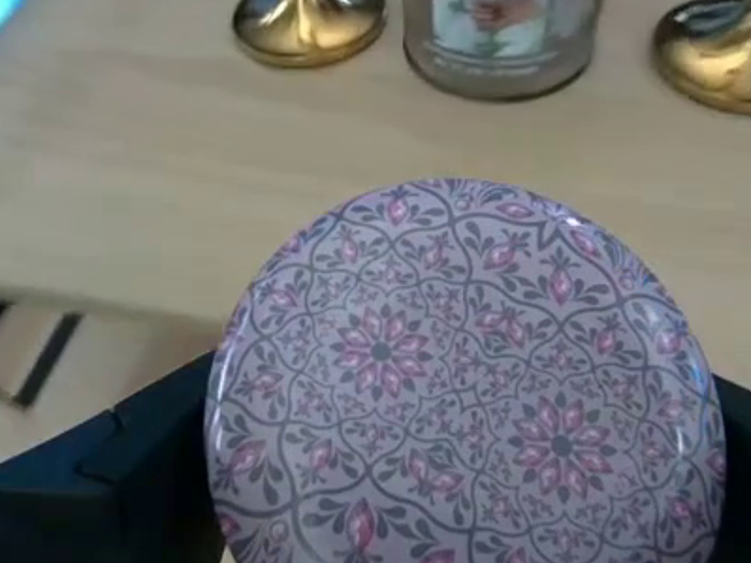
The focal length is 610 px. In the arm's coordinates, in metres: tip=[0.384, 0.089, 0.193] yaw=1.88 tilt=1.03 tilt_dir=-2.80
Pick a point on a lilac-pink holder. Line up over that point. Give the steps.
Lilac-pink holder: at (465, 383)
Going straight down, the gripper lands at: (434, 364)
Offset right in the picture: about 0.002 m
Offset up in the picture: about -0.020 m
Picture right, in the arm's axes = (cos(yaw), sin(yaw)) = (cos(1.88), sin(1.88)) = (-0.304, 0.953)
Picture up, in the arm's axes = (-sin(yaw), cos(yaw)) = (-0.953, -0.304)
Move = offset right * picture right + offset up * picture up = 0.002 * (-0.304, 0.953) + (-0.020) * (-0.953, -0.304) = (0.018, 0.008) m
Target = tip + move = (0.384, 0.089) + (0.018, 0.008) = (0.402, 0.097) m
Length of the move = sqrt(0.018^2 + 0.008^2) = 0.01970 m
Already lined up (within 0.02 m)? 0.01970 < 0.02, so yes
